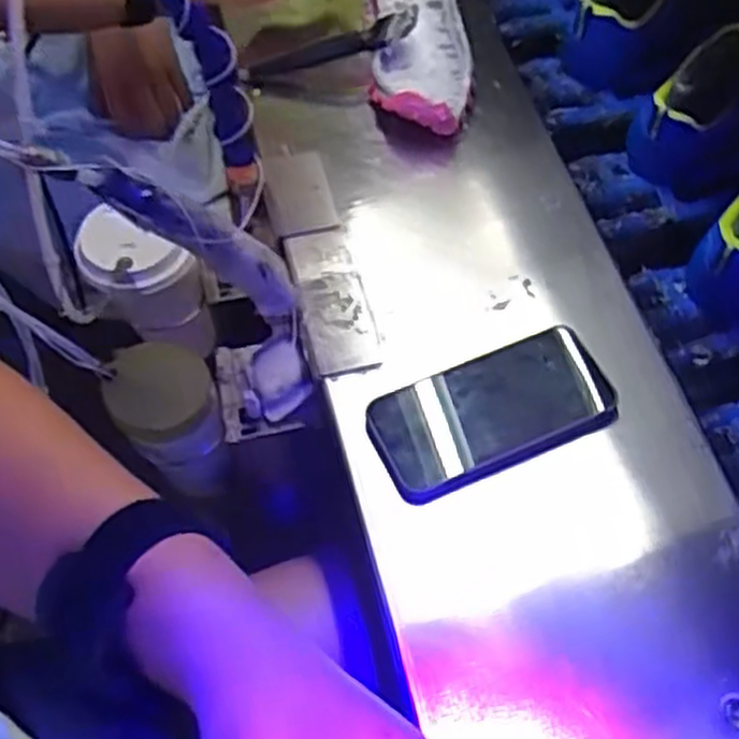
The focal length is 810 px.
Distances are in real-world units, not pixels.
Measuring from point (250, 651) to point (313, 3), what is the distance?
2.325ft

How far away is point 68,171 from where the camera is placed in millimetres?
496

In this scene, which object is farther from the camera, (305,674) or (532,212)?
(532,212)

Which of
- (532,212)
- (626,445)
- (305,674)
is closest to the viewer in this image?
(305,674)

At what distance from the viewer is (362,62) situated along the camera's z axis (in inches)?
29.88

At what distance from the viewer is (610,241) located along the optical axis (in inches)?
28.11

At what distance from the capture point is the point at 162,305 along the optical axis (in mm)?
735

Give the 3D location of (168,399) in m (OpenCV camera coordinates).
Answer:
(-0.142, 0.026, 0.623)

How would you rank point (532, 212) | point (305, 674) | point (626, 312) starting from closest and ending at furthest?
1. point (305, 674)
2. point (626, 312)
3. point (532, 212)

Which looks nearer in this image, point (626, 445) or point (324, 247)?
point (626, 445)

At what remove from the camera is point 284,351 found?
0.632 meters

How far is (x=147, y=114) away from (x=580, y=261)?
507 mm

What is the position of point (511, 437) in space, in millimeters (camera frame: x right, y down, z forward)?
(97, 47, 529)

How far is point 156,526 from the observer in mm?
311

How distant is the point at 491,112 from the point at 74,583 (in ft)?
1.923

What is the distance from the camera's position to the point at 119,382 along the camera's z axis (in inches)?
24.73

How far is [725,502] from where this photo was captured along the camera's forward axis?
1.679 ft

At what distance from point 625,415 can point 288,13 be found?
51.9 centimetres

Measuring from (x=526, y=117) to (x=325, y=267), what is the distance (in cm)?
25.8

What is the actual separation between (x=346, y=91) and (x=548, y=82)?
0.675 feet

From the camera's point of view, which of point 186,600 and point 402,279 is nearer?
point 186,600

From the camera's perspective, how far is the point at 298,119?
2.542 feet

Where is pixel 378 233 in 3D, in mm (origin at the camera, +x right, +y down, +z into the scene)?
(12, -103, 661)
